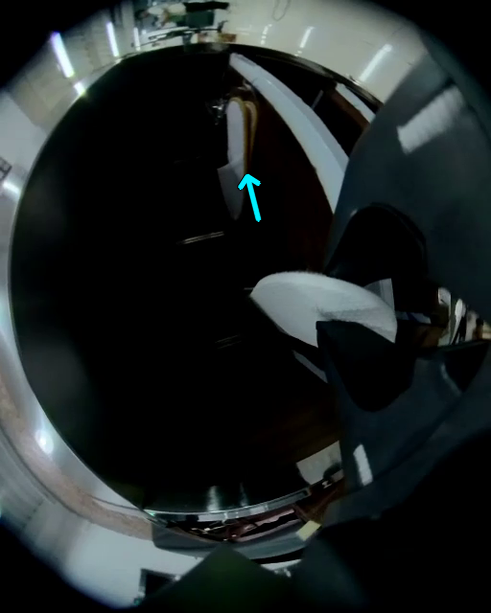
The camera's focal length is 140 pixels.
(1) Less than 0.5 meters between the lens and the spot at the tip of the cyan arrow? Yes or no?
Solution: Yes.
